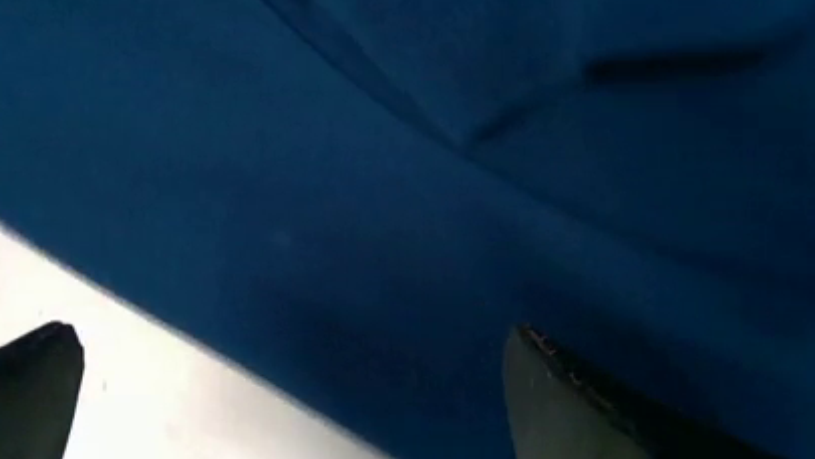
Counting only the direction the gripper points, the blue shirt @ (x=485, y=61) is ahead of the jaw tips by 5.9cm.
The side-to-side move that centers the gripper on the blue shirt @ (x=485, y=61) is 4.1cm right.
